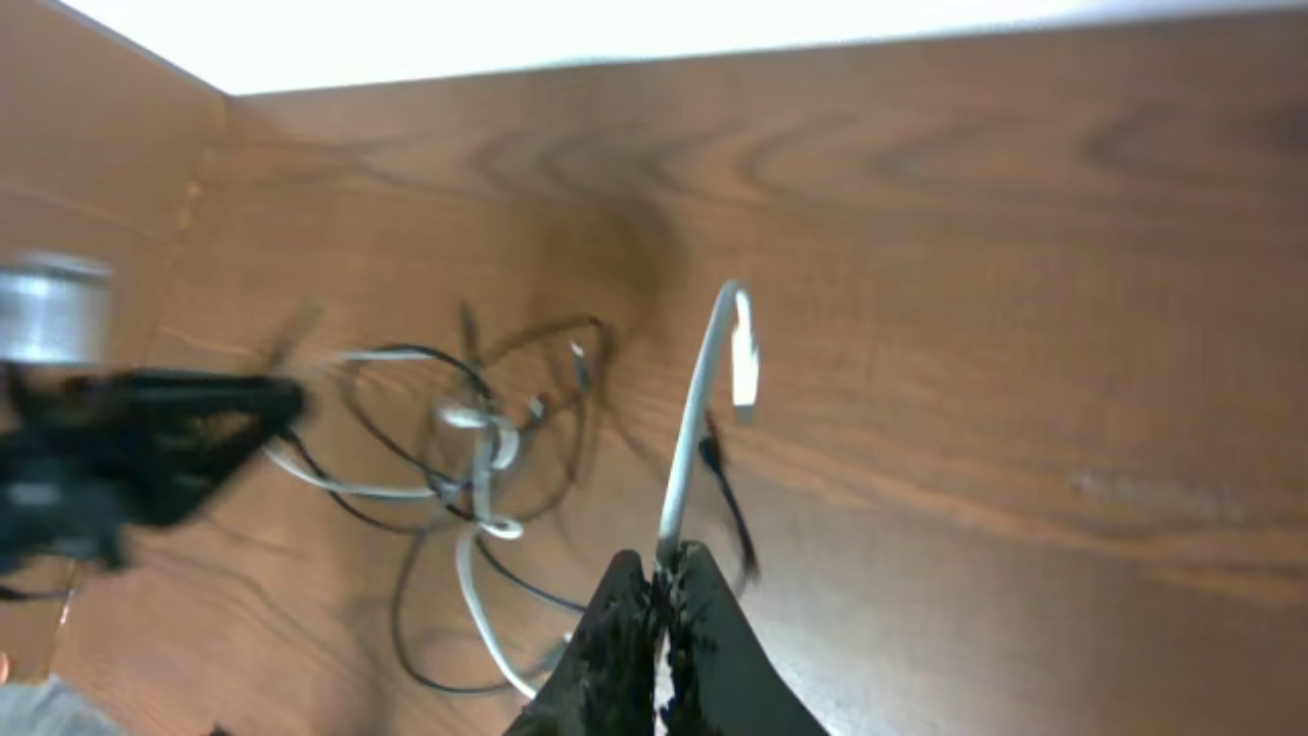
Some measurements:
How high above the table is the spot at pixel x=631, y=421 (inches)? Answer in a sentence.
It's 0.0 inches up.
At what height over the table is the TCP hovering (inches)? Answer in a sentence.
I'd estimate 15.3 inches.
